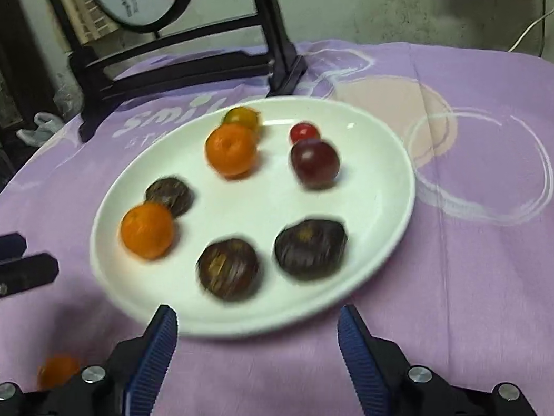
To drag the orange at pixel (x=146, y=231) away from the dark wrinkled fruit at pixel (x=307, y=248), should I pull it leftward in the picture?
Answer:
Yes.
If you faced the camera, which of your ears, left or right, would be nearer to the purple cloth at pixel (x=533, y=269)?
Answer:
Left.
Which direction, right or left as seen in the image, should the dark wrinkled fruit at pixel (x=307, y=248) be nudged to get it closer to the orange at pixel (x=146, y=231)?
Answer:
Left.
